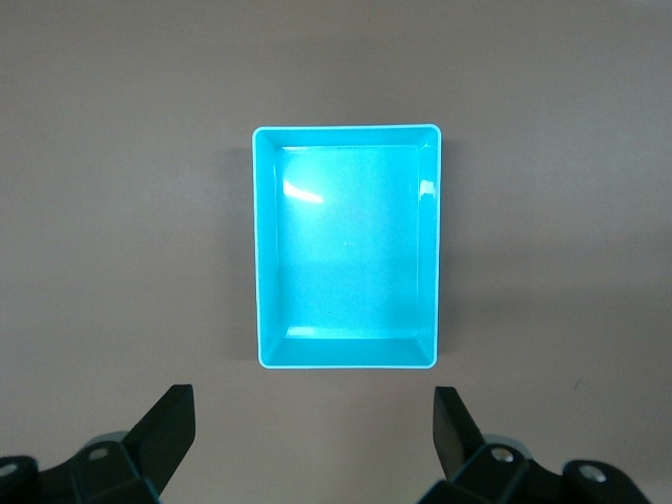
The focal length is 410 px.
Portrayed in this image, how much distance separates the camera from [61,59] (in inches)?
23.97

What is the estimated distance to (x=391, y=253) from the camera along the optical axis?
2.077ft

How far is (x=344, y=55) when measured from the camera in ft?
1.972

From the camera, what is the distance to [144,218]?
2.081ft

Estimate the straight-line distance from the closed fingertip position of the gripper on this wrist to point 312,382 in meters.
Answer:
0.517

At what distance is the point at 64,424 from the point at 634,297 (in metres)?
0.951

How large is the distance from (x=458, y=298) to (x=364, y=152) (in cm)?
26.9

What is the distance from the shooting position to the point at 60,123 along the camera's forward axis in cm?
62.0

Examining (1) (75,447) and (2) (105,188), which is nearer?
(2) (105,188)

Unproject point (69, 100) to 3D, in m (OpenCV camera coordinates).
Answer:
(-0.411, -0.239, 0.615)

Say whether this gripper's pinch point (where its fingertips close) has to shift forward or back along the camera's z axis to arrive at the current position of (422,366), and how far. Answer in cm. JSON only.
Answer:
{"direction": "forward", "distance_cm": 38.2}

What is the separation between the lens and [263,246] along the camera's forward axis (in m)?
0.557

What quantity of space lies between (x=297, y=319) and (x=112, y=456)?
54.7 centimetres

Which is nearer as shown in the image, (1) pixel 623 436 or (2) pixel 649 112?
(2) pixel 649 112

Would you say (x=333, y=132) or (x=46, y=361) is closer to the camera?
(x=333, y=132)

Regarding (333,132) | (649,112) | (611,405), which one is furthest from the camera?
(611,405)

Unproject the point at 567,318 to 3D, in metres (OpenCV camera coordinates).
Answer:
(0.361, 0.098, 0.640)

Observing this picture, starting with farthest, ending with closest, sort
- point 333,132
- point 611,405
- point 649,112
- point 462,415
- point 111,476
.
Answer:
point 611,405 → point 649,112 → point 333,132 → point 462,415 → point 111,476

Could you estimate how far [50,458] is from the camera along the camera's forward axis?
68.3 centimetres

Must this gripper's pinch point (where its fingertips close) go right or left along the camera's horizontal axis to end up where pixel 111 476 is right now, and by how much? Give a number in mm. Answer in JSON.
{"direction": "left", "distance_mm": 44}

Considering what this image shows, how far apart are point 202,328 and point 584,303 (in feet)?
1.995

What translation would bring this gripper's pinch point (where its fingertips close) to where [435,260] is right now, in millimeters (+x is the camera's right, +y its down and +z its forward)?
(137, -56, 373)

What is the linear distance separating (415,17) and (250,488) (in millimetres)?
795

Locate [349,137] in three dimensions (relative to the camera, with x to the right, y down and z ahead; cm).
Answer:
(1.4, -16.6, 56.6)

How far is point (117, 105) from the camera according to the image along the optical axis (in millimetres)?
615

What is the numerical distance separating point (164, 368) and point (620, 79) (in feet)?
2.733

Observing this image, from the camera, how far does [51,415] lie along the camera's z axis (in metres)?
0.674
